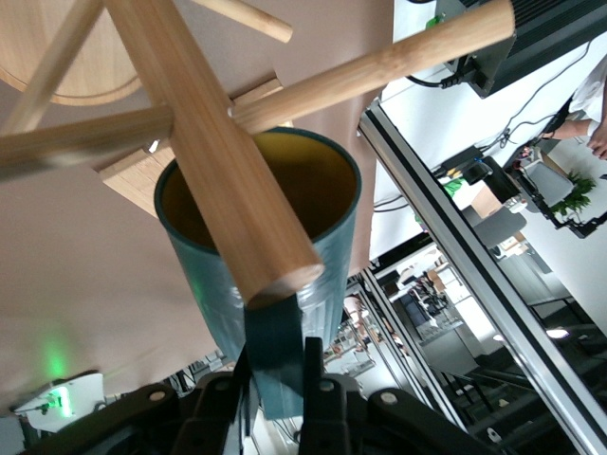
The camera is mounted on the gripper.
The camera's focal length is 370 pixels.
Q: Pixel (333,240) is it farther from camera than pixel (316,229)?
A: no
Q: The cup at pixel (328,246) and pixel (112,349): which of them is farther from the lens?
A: pixel (112,349)
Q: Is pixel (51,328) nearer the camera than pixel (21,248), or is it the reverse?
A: pixel (21,248)
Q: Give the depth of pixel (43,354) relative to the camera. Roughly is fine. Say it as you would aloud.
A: eighty centimetres
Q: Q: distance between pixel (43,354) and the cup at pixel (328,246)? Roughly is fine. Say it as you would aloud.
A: ninety-three centimetres
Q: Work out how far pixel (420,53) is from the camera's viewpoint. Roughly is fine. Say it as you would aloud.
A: ten centimetres
